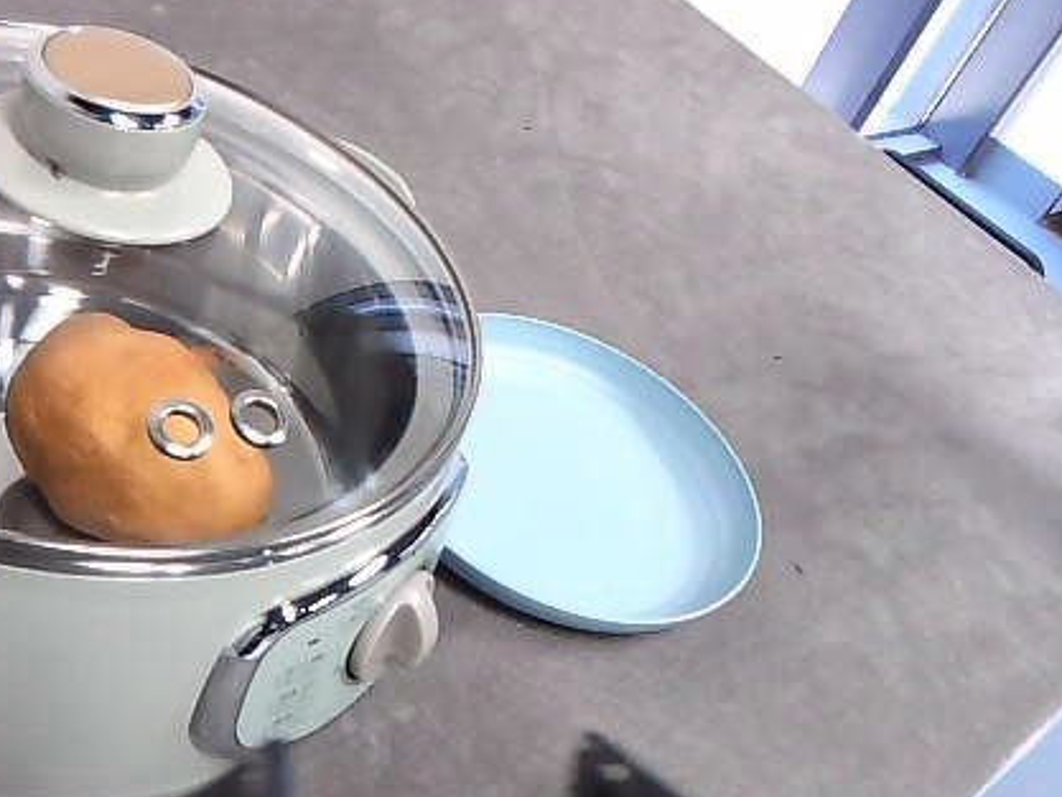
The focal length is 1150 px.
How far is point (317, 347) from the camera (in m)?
0.42
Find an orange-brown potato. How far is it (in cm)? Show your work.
Pixel: (136, 429)
Endpoints: (40, 493), (223, 388)
Size in pixels = √((223 − 40)² + (493 − 388)²) = 211 px
Actual size ≈ 6.5 cm
Distance = focal length × actual size / size in pixels = 1150 × 6.5 / 211 = 35.4 cm
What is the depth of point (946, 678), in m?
0.55
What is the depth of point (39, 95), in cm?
29.0
